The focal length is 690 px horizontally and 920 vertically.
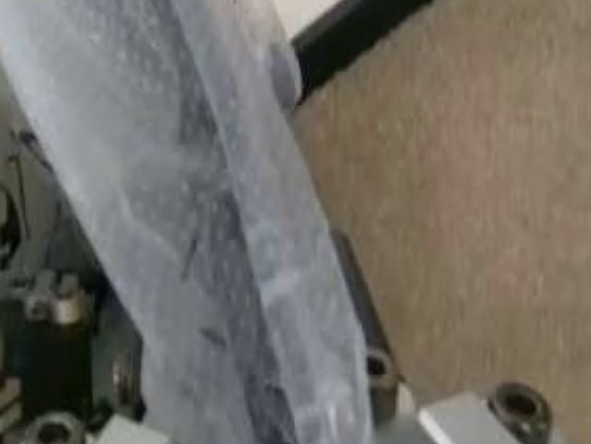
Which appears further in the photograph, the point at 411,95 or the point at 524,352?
the point at 411,95

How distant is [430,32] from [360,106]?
0.072 meters

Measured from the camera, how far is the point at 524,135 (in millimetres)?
538

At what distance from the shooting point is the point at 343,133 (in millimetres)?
579

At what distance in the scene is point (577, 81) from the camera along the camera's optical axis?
0.540 metres

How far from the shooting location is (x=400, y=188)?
54.9cm

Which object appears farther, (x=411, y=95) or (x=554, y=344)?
(x=411, y=95)

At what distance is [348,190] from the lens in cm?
55.9

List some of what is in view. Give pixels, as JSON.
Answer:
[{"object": "bag", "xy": [184, 249]}]

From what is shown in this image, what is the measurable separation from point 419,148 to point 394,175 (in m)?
0.025

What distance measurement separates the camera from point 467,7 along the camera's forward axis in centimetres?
59.1

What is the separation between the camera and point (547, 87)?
545 mm

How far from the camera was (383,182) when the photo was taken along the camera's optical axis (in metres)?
0.554

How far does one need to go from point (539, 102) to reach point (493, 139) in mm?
38

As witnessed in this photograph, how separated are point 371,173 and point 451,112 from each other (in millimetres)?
69

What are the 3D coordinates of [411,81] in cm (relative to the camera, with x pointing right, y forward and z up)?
(9.0, 58.1, 8.5)

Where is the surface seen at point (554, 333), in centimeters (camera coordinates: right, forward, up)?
(16.3, 48.5, -5.4)
